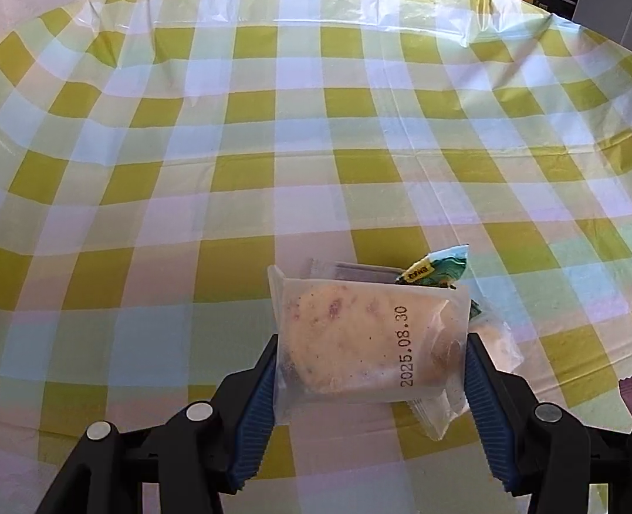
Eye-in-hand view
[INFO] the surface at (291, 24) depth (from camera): 416 millimetres
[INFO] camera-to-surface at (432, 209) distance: 291 millimetres
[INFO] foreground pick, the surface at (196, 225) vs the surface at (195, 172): the surface at (196, 225)
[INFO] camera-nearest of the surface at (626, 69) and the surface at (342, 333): the surface at (342, 333)
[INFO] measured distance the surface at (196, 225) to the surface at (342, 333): 206 millimetres
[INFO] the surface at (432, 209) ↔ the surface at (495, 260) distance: 70 millimetres
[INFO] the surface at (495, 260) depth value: 255 millimetres
